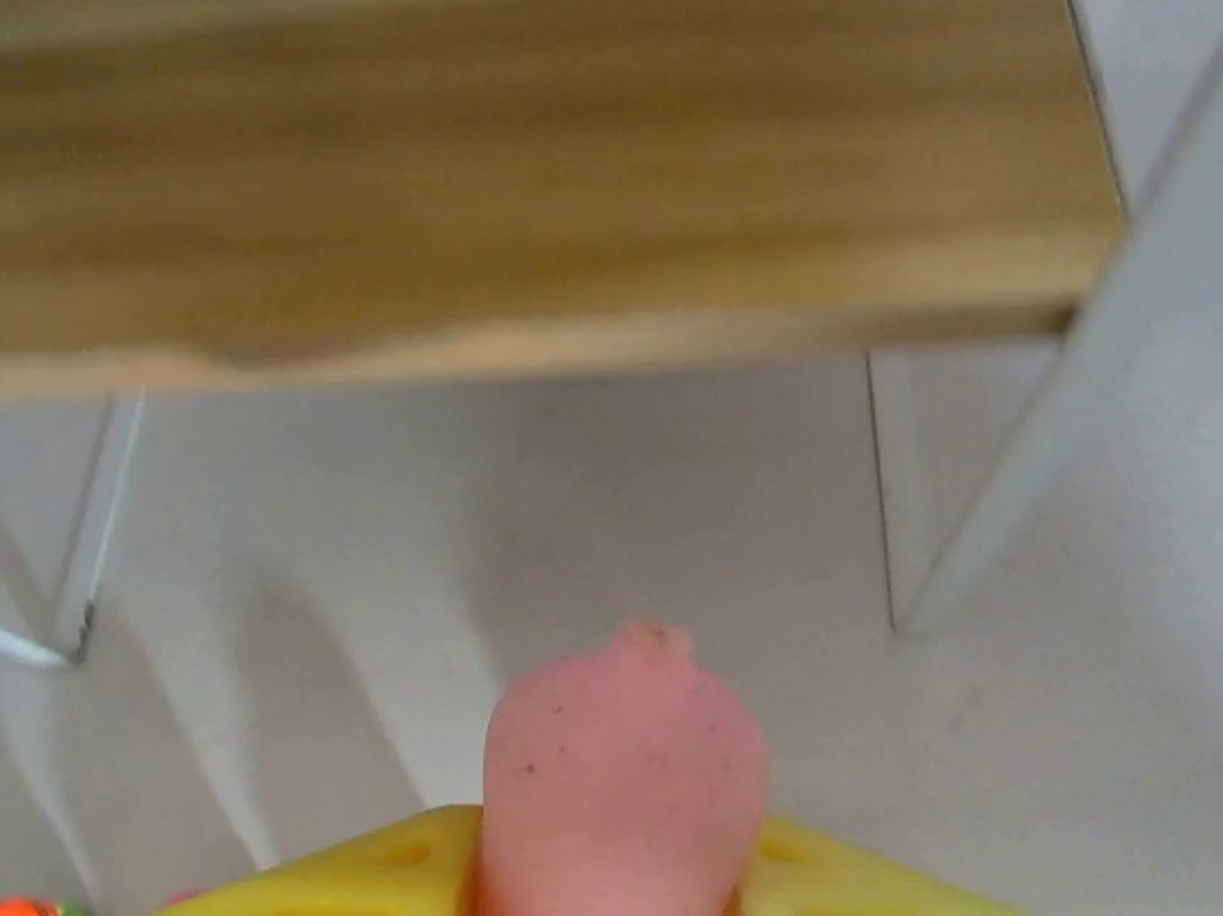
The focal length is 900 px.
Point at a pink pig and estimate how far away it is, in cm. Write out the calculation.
Position in the image: (624, 759)
Endpoints: (482, 845), (744, 867)
Size in the image = √((744 - 482)² + (867 - 845)²) = 263 px
True size ≈ 2.3 cm
Depth = focal length × true size / size in the image = 900 × 2.3 / 263 = 7.9 cm
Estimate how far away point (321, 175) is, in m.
0.156
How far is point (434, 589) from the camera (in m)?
0.300
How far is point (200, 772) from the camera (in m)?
0.286
